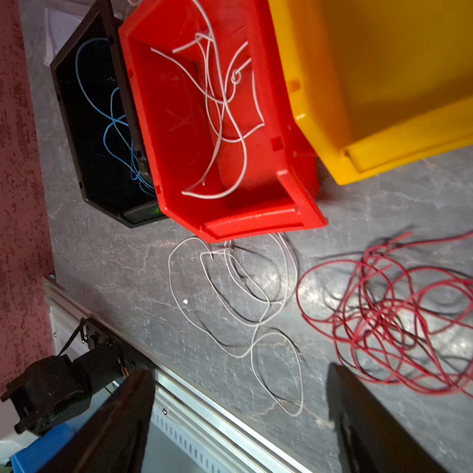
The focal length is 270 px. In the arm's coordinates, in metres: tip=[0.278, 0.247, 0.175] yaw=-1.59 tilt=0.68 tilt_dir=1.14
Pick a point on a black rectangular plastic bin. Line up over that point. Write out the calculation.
Black rectangular plastic bin: at (110, 191)
Spot straight below the gripper: (352, 264)
Error right in the picture: about -0.262 m
Error up in the picture: about 0.045 m
Picture right, in the arm's axes = (cos(yaw), sin(yaw)) = (cos(-1.59), sin(-1.59)) = (-0.019, -1.000)
Picture up, in the arm's axes = (-sin(yaw), cos(yaw)) = (1.000, -0.019)
Move = error right * picture right + error up * picture up = -0.262 * (-0.019, -1.000) + 0.045 * (1.000, -0.019) = (0.050, 0.261) m
Goal = tip + move = (0.278, 0.247) + (0.050, 0.261) = (0.328, 0.508) m
Distance to move = sqrt(0.050^2 + 0.261^2) = 0.266 m
Lined up already (within 0.02 m)? 0.266 >= 0.02, so no
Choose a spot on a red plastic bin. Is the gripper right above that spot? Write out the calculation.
Red plastic bin: at (171, 120)
Spot straight below the gripper: (352, 264)
Error right in the picture: about -0.147 m
Error up in the picture: about 0.109 m
Picture right, in the arm's axes = (cos(yaw), sin(yaw)) = (cos(-1.59), sin(-1.59)) = (-0.019, -1.000)
Picture up, in the arm's axes = (-sin(yaw), cos(yaw)) = (1.000, -0.019)
Move = error right * picture right + error up * picture up = -0.147 * (-0.019, -1.000) + 0.109 * (1.000, -0.019) = (0.112, 0.145) m
Goal = tip + move = (0.278, 0.247) + (0.112, 0.145) = (0.390, 0.392) m
Distance to move = sqrt(0.112^2 + 0.145^2) = 0.183 m
Lined up (within 0.02 m)? 0.183 >= 0.02, so no
